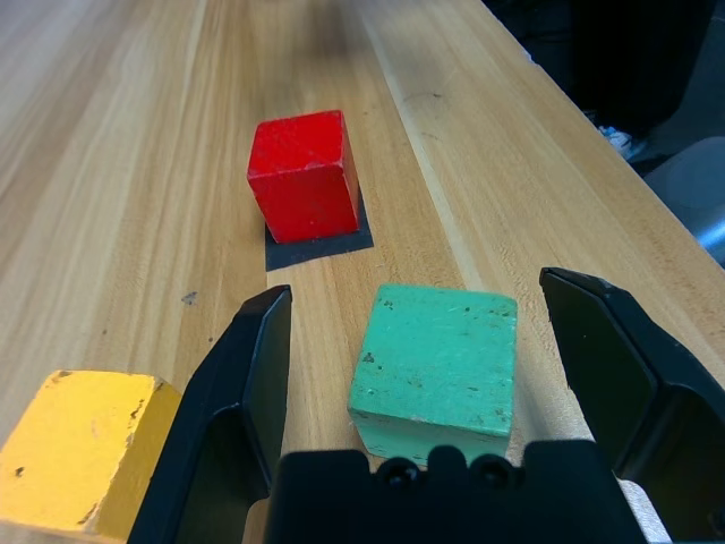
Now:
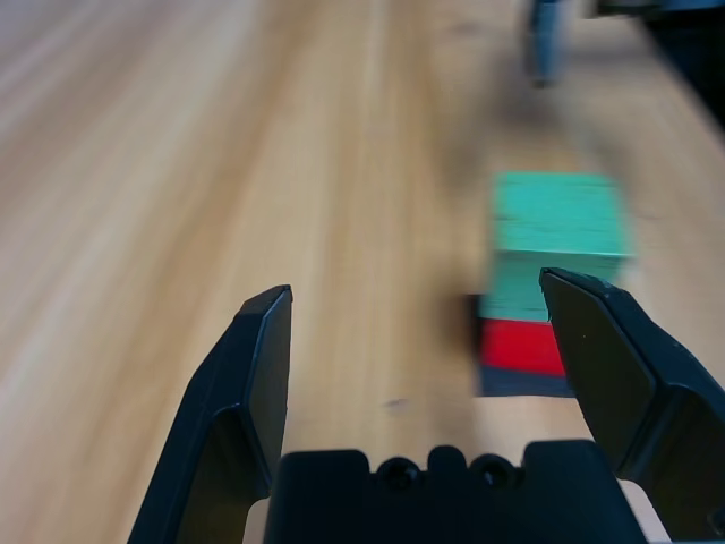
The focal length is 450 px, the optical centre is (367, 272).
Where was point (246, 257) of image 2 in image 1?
[59, 210]
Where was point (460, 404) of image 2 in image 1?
[252, 280]
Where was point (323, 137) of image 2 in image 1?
[144, 97]
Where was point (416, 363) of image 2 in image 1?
[214, 258]
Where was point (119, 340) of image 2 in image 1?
out of view
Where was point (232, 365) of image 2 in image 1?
on the gripper
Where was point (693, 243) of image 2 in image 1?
[473, 109]
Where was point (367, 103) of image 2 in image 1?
[188, 61]
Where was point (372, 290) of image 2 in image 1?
[179, 210]
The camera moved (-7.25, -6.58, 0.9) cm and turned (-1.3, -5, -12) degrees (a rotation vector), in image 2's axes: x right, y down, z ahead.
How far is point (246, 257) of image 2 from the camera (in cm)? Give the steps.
Match in image 1: (59, 210)
Lens distortion: small
Without the rotation = (59, 210) rotated by (1.3, 5, 12) degrees = (131, 147)
Shift in x = 131 - 246 = -115 px
Pixels from centre = 131 - 367 = -236 px
Depth = (focal length * move right - pixels from centre * move ahead) / shift = (450 * (-7.25) - (-236) * 0.9) / (-115) = (-3262.5 - (-212.4)) / (-115) = -3050.1 / (-115) = 26.5 cm
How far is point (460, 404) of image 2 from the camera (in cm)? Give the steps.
Match in image 1: (252, 280)
Lens distortion: small
Without the rotation = (252, 280) rotated by (1.3, 5, 12) degrees = (295, 250)
Shift in x = 295 - 460 = -165 px
Pixels from centre = 295 - 367 = -72 px
Depth = (focal length * move right - pixels from centre * move ahead) / shift = (450 * (-7.25) - (-72) * 0.9) / (-165) = (-3262.5 - (-64.8)) / (-165) = -3197.7 / (-165) = 19.4 cm
